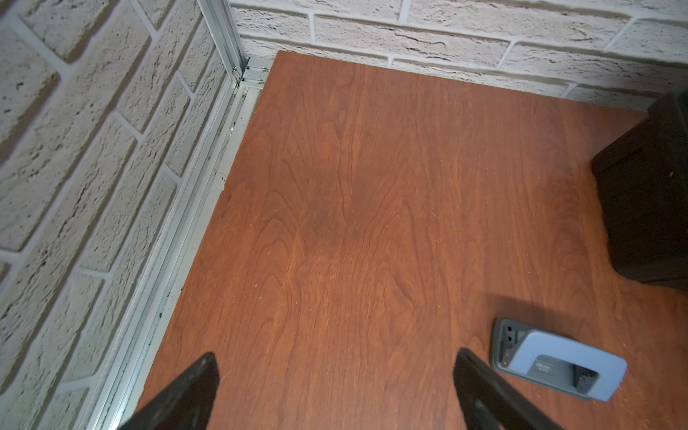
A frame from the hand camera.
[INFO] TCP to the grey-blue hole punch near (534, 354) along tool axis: 103 millimeters
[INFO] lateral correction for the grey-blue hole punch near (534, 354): Right
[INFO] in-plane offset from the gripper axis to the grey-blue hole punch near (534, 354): Right by 204 millimeters and down by 141 millimeters
